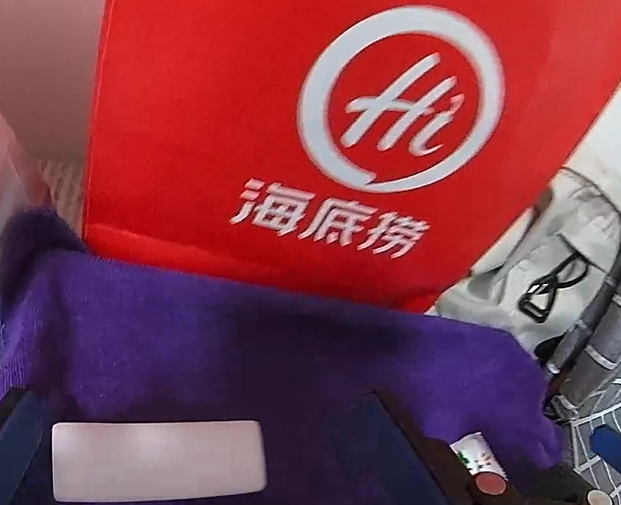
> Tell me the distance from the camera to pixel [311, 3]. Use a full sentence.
In this image, the depth of pixel [311, 3] is roughly 0.123 meters.
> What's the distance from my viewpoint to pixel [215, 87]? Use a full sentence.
From the look of it, pixel [215, 87] is 0.142 meters from the camera.
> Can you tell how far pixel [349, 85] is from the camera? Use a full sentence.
The distance between the lens and pixel [349, 85] is 0.149 meters.
